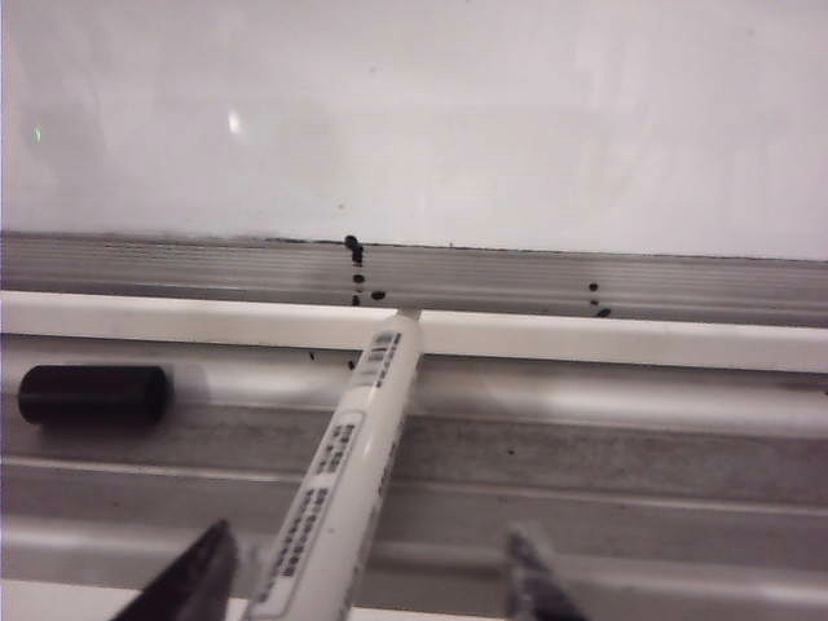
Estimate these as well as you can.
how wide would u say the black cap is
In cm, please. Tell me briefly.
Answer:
The breadth of the black cap is about 1.3 centimeters.
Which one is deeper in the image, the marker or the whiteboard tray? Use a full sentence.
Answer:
Of the pair the whiteboard tray and the marker, the one farther out is the whiteboard tray.
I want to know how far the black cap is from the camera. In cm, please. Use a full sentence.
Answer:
The camera sees the black cap at a depth of 14.7 centimeters.
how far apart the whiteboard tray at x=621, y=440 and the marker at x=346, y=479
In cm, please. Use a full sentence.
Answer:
The segment joining the whiteboard tray and the marker has a length of 7.6 centimeters.
